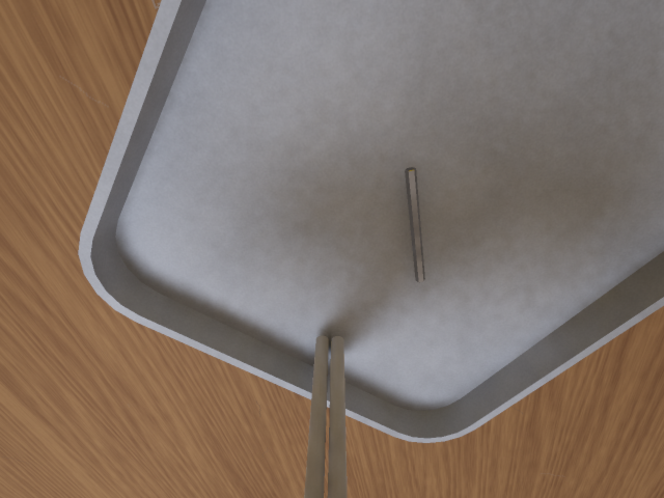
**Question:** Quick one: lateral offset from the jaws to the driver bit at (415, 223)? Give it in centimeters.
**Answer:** Roughly 2.8 cm right for the driver bit at (415, 223).

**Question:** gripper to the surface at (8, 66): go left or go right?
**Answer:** Left, judging by the image.

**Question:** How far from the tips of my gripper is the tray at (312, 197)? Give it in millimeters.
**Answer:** It measures 66 mm.

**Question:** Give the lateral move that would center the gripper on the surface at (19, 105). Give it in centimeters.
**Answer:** Something like 9.2 cm left.

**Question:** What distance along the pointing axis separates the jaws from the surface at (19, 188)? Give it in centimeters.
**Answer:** Roughly 0.5 cm ahead of the tips.

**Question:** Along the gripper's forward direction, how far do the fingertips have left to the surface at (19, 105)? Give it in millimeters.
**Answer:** Something like 6 mm.

